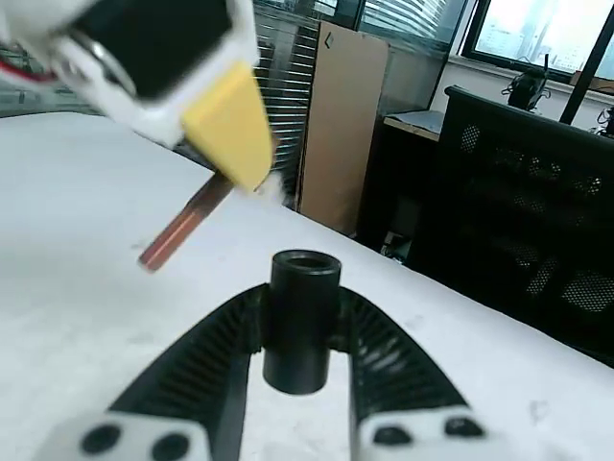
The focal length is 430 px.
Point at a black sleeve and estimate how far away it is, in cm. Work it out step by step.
Pixel: (302, 331)
Opposite edges: (294, 395), (305, 250)
Span in the image = √((305 - 294)² + (395 - 250)²) = 145 px
Physical span ≈ 4.1 cm
Depth = focal length · physical span / span in the image = 430 · 4.1 / 145 = 12.2 cm
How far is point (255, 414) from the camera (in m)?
0.25
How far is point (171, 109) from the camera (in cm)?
10.5
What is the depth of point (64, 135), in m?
0.57
